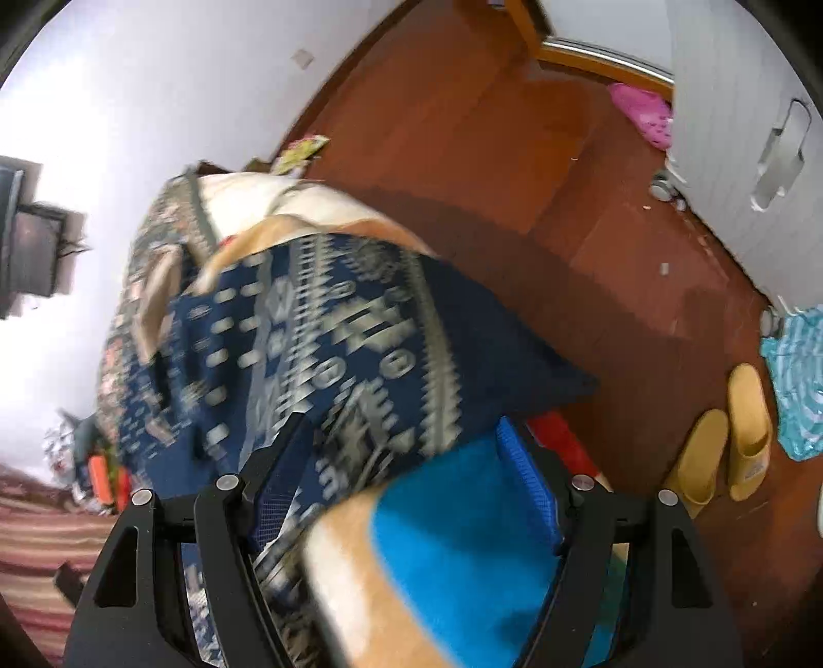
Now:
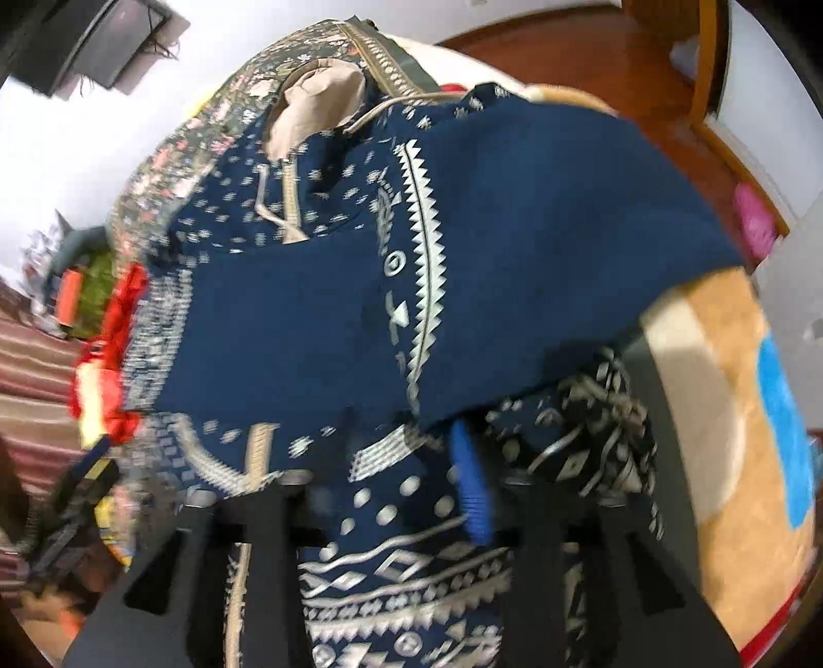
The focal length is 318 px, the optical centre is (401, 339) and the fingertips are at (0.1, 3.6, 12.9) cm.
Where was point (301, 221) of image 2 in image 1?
[166, 432]
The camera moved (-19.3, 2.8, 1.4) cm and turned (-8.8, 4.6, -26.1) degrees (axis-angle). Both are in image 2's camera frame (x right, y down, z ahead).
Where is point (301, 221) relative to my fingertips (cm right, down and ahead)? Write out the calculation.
Same point in image 1: (166, 432)
Lens distortion: too large to triangulate
Depth by eye ≈ 21.6 cm
Right of the camera ≈ -7.4 cm
Down from the camera ≈ -8.7 cm
From the fingertips = (right, down, depth) - fingertips = (-7.4, -8.7, 21.6) - (0.1, 3.6, 12.9) = (-7.5, -12.3, 8.7) cm
Would closing now pinch that exact spot? no
